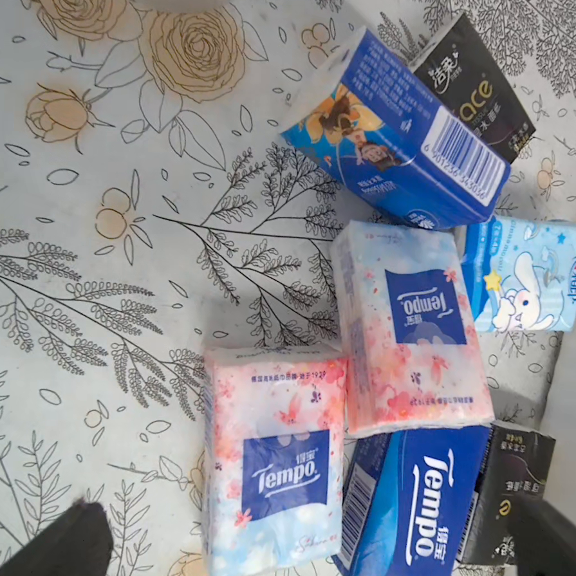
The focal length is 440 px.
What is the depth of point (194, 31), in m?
0.167
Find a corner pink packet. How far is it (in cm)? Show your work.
Location: (273, 507)
Endpoints: (274, 568), (276, 349)
Apparent span = √((276 - 274)² + (568 - 349)²) = 219 px
Physical span ≈ 7.6 cm
Depth = focal length × physical span / apparent span = 440 × 7.6 / 219 = 15.3 cm
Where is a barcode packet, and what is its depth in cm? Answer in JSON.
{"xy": [367, 121], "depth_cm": 14.2}
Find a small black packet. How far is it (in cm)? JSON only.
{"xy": [457, 70], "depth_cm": 18.4}
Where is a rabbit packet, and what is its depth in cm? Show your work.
Location: (521, 258)
Endpoints: (521, 219), (521, 329)
Apparent span = 329 - 219 = 110 px
Physical span ≈ 4.7 cm
Depth = focal length × physical span / apparent span = 440 × 4.7 / 110 = 18.8 cm
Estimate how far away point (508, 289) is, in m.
0.196
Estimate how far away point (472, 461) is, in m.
0.192
